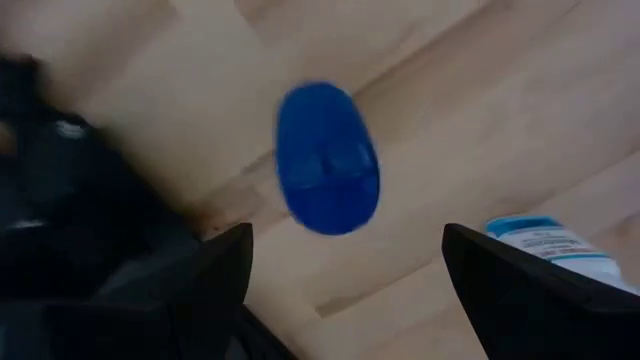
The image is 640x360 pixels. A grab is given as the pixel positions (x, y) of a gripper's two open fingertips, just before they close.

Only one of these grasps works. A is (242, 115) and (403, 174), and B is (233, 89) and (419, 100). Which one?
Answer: A

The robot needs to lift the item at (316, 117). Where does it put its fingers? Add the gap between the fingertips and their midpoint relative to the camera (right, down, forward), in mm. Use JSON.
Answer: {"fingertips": [[256, 149], [393, 147]], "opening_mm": 63, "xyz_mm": [2, -16, 149]}

